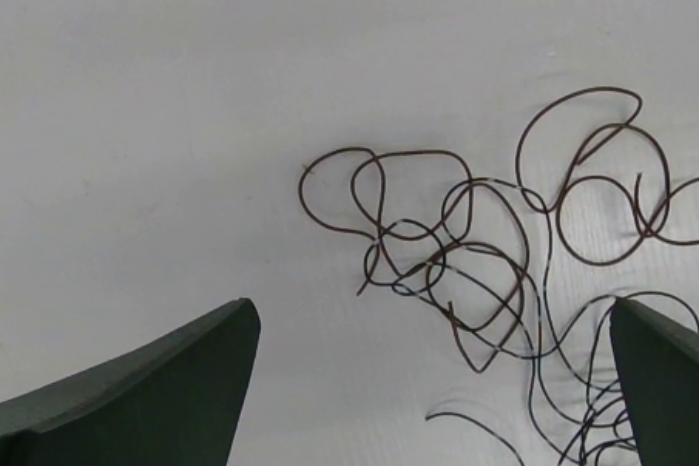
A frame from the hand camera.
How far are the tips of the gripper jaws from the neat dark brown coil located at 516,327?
16.2 centimetres.
